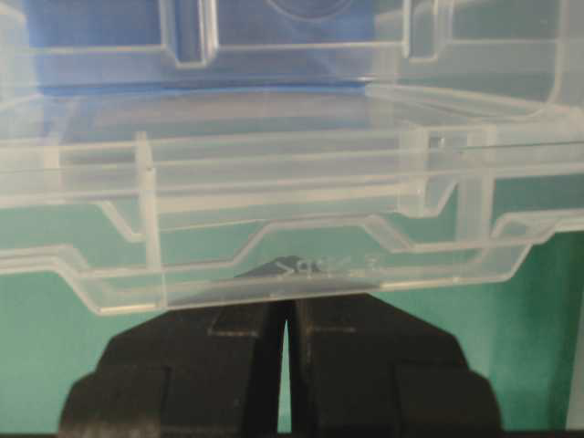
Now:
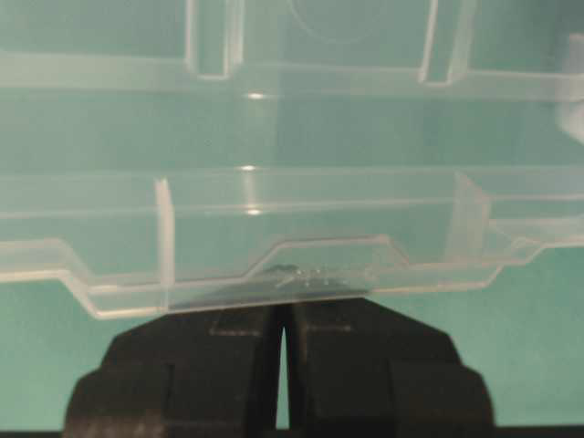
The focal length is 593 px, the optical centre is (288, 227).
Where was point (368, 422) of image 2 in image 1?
on the gripper
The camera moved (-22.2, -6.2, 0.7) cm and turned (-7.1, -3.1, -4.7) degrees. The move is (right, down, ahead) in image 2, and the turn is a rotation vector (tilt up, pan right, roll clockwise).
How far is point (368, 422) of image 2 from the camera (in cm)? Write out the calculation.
In image 1: it moves with the camera, so can't triangulate
Estimated depth ≈ 7.5 cm
